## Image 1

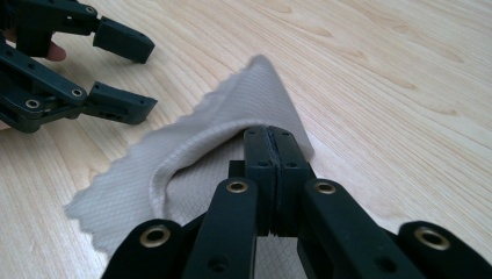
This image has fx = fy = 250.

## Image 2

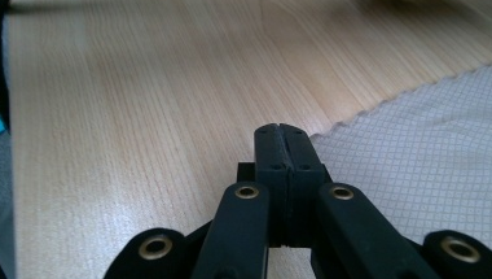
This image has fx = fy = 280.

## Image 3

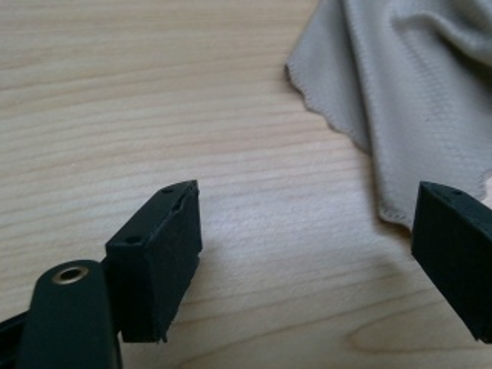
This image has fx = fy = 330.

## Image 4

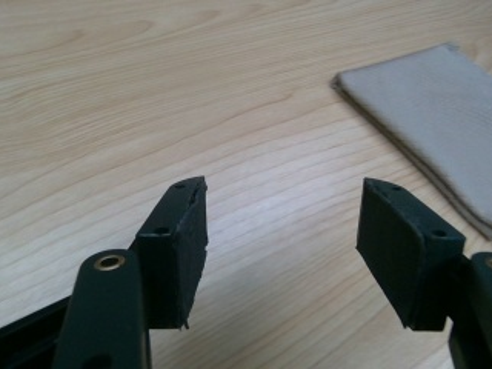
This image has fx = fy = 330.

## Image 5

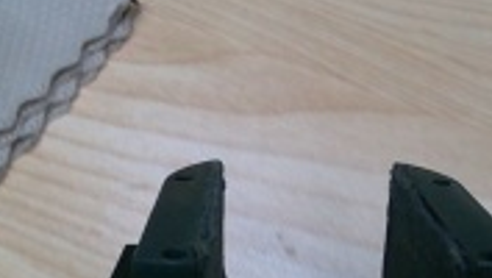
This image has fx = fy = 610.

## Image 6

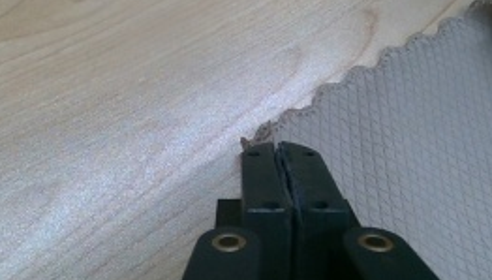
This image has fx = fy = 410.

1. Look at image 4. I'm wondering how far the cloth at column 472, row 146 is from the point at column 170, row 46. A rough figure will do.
Approximately 7 inches.
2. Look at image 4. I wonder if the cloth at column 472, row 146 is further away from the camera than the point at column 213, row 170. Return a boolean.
True
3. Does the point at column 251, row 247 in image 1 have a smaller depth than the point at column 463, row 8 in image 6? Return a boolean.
True
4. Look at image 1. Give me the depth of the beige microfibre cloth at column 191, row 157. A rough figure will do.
Approximately 6 inches.
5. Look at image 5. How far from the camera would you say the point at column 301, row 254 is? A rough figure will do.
Approximately 5 inches.
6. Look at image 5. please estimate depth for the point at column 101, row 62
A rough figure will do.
Approximately 7 inches.
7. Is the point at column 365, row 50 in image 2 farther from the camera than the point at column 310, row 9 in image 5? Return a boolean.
False
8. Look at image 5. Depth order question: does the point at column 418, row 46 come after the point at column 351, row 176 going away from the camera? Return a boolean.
True
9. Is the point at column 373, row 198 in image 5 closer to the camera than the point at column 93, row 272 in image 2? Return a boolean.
False
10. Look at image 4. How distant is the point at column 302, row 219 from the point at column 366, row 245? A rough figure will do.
Approximately 2 inches.
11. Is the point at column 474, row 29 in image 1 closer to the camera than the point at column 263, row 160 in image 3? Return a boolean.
False
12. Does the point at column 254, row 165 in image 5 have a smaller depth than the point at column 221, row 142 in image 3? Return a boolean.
False
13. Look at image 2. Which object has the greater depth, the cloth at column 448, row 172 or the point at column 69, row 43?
The point at column 69, row 43.
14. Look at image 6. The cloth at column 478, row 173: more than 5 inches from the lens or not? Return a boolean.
False
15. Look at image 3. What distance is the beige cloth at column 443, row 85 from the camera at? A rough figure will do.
Approximately 6 inches.
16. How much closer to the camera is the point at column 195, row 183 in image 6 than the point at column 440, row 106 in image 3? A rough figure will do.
1 inch.
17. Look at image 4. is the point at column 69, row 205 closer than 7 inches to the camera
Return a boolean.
True
